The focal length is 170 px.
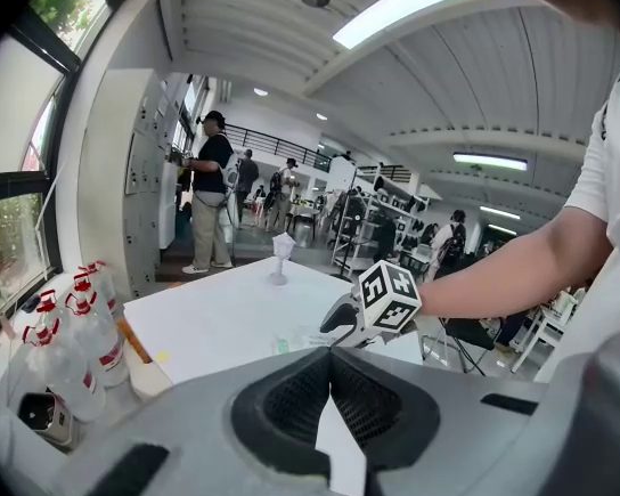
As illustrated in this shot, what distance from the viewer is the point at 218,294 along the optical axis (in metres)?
0.482

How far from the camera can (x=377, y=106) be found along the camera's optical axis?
227.6 centimetres

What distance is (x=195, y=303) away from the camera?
416mm

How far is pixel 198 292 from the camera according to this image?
469mm

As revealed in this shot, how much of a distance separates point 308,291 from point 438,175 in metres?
4.950

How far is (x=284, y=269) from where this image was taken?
0.781 meters

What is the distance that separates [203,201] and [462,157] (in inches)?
144.58

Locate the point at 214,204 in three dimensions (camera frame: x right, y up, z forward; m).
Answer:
(-0.968, 0.448, 1.645)

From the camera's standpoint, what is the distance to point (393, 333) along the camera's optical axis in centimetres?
23.9

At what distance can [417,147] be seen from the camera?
2996 mm

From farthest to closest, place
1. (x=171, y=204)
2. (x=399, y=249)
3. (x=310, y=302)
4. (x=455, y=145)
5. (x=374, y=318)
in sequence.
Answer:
(x=399, y=249), (x=455, y=145), (x=171, y=204), (x=310, y=302), (x=374, y=318)

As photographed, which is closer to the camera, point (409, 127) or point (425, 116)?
point (425, 116)

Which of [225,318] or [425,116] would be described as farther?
[425,116]

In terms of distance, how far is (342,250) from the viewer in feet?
11.317

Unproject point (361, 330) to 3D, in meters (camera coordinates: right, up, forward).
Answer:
(0.086, -0.137, 0.260)

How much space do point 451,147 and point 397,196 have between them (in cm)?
147.8

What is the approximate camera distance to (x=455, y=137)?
197.0 centimetres

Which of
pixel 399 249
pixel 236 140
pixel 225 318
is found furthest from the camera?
pixel 236 140

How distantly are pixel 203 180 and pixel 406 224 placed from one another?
12.617 feet

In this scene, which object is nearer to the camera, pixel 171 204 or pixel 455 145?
pixel 171 204

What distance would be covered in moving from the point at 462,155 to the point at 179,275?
14.028ft

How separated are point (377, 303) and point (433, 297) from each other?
0.379ft

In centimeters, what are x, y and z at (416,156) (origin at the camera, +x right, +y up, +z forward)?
(246.3, 222.2, 341.8)
